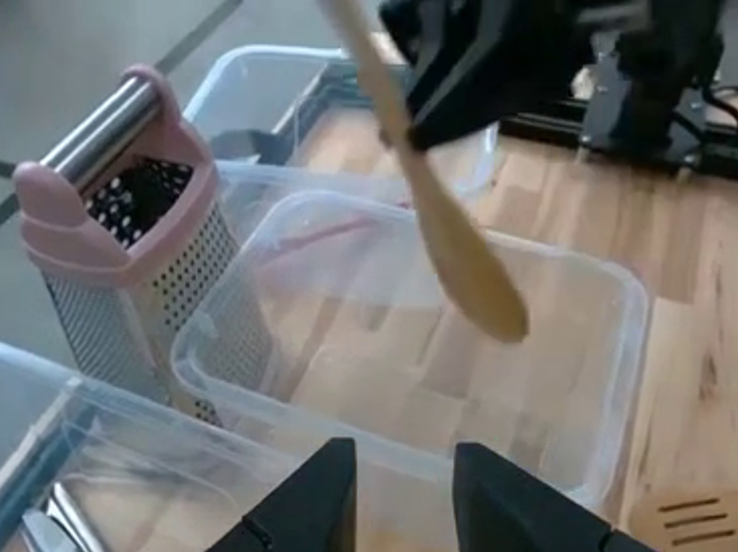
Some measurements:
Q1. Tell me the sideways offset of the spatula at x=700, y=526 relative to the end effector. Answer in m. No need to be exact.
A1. Best guess: 0.24 m right.

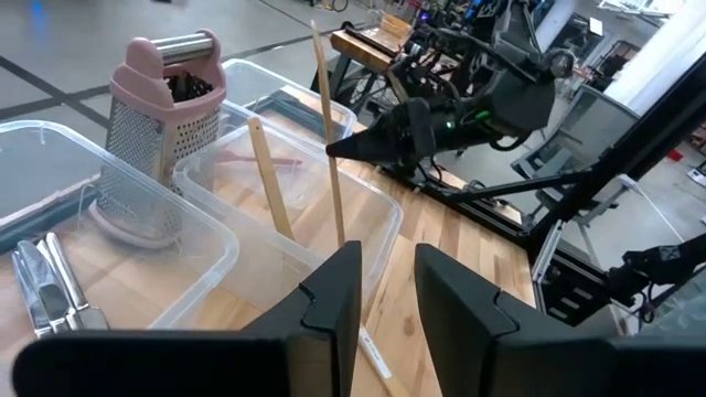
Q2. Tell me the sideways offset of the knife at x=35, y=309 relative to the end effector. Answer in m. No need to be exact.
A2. Best guess: 0.34 m left.

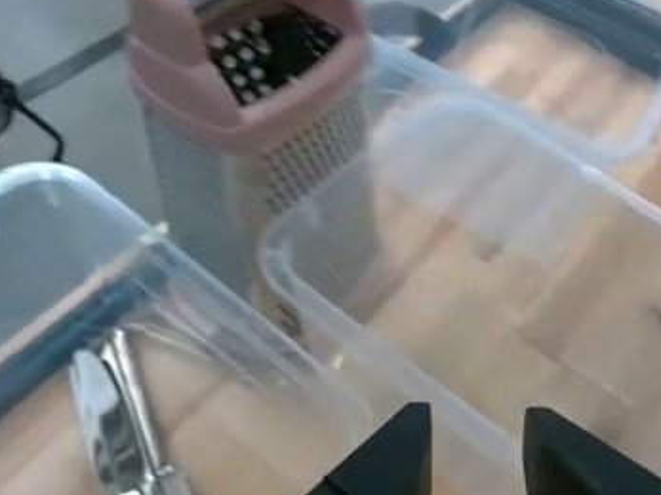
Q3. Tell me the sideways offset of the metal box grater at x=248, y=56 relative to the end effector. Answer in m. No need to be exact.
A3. Best guess: 0.11 m left.

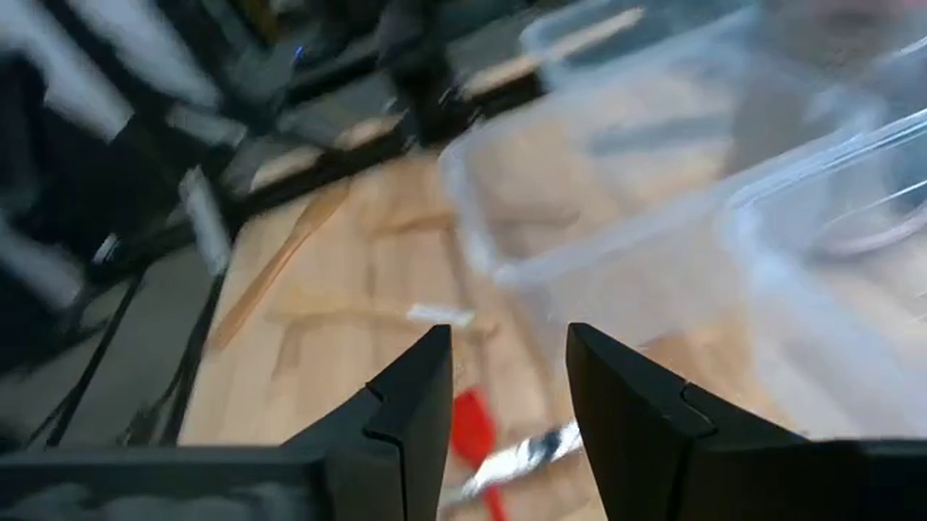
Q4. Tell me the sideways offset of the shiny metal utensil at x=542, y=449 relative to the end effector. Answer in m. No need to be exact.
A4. Best guess: 0.04 m right.

